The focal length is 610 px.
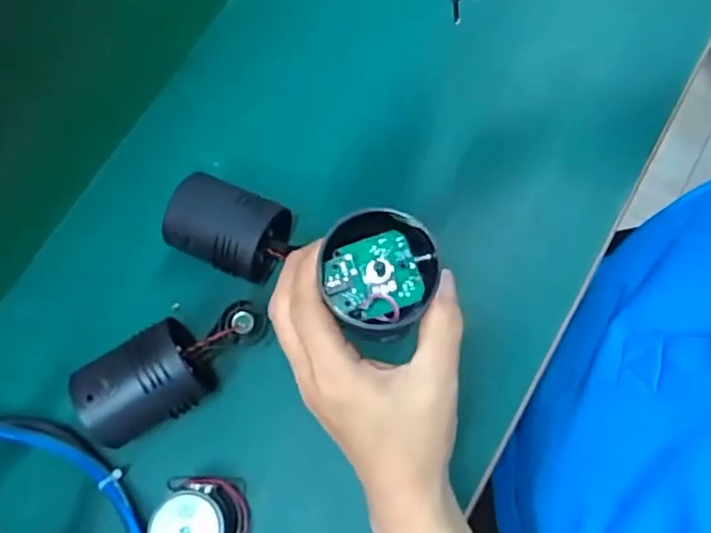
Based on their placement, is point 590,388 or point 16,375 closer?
point 590,388

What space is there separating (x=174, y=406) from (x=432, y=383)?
0.571ft

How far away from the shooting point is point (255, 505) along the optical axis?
40.1 cm

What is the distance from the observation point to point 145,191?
0.474 metres

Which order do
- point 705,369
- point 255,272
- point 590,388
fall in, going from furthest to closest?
point 255,272 > point 590,388 > point 705,369

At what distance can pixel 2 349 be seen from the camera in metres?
0.434

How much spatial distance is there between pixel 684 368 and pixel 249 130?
369 mm

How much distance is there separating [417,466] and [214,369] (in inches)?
7.32

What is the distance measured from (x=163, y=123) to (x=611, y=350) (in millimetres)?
366

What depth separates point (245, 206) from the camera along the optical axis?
40.8cm

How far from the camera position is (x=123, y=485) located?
407 mm

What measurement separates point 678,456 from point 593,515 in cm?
4.3

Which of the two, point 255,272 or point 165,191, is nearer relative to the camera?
point 255,272

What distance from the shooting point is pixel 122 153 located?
0.464m

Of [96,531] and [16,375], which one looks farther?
[96,531]

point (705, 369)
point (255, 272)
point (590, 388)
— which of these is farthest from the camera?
point (255, 272)

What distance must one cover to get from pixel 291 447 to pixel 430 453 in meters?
0.147

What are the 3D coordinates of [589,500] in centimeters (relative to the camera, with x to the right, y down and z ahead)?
(9.6, 9.5, 24.8)

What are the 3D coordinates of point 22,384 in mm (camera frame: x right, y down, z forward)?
(-225, 79, 437)

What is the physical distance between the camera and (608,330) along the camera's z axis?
0.891 feet

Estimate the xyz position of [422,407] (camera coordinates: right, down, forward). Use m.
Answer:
(0.031, 0.065, 0.284)

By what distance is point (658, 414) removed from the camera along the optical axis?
0.237 meters

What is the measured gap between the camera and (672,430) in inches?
9.04
